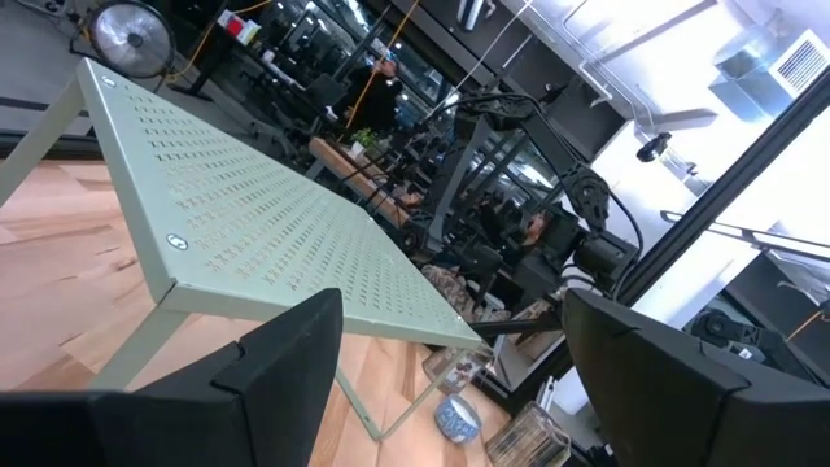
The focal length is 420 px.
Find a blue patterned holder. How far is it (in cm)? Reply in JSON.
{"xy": [457, 417], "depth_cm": 58.2}
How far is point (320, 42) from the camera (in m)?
3.648
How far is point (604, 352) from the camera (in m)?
0.087
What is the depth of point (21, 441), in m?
0.036
